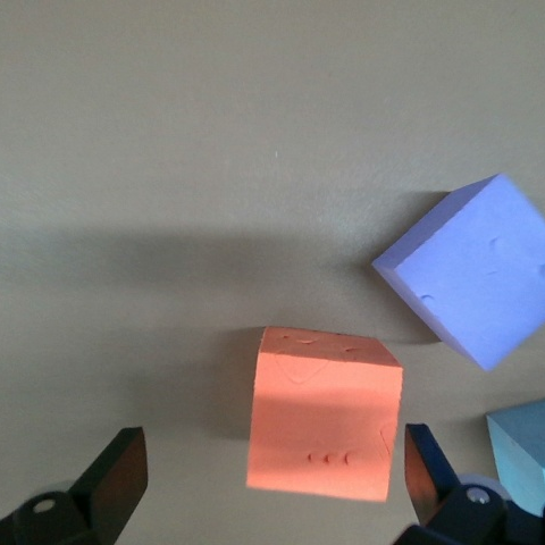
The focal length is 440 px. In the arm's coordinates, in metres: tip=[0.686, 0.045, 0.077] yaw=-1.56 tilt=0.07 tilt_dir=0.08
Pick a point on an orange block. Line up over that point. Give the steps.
Orange block: pixel (326, 386)
Going straight down, the gripper lands at: (278, 416)
Gap right in the image ≈ 0.020 m
Gap up in the image ≈ 0.013 m
Image right, in the arm's axes = (cos(yaw), sin(yaw)) = (cos(-1.56), sin(-1.56)) = (0.011, -1.000)
Image up, in the arm's axes = (-sin(yaw), cos(yaw)) = (1.000, 0.011)
Move = gap right × image right + gap up × image up = 0.020 × (0.011, -1.000) + 0.013 × (1.000, 0.011) = (0.013, -0.020) m
Goal = tip + move = (0.686, 0.045) + (0.013, -0.020) = (0.699, 0.025) m
Distance to move = √(0.013² + (-0.020)²) = 0.024 m
Lined up before the move (within 0.02 m)? 0.024 ≥ 0.02, so no
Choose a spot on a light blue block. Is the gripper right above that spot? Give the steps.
Light blue block: pixel (485, 271)
Going straight down, the gripper lands at: (278, 416)
Gap right in the image ≈ 0.086 m
Gap up in the image ≈ 0.058 m
Image right, in the arm's axes = (cos(yaw), sin(yaw)) = (cos(-1.56), sin(-1.56)) = (0.011, -1.000)
Image up, in the arm's axes = (-sin(yaw), cos(yaw)) = (1.000, 0.011)
Move = gap right × image right + gap up × image up = 0.086 × (0.011, -1.000) + 0.058 × (1.000, 0.011) = (0.059, -0.085) m
Goal = tip + move = (0.686, 0.045) + (0.059, -0.085) = (0.745, -0.040) m
Distance to move = √(0.059² + (-0.085)²) = 0.103 m
Lined up (within 0.02 m)? 0.103 ≥ 0.02, so no
